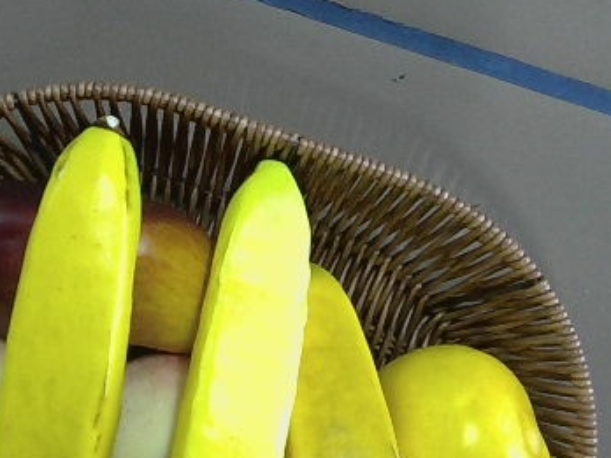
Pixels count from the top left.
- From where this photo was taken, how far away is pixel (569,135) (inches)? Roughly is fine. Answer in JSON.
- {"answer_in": 14}
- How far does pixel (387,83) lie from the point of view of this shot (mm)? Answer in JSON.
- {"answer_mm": 351}
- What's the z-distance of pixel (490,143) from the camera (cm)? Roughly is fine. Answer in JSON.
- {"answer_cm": 36}
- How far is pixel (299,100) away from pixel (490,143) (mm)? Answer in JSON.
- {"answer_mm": 85}
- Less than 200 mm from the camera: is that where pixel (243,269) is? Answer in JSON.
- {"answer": false}
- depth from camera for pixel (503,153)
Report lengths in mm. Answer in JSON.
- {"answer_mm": 360}
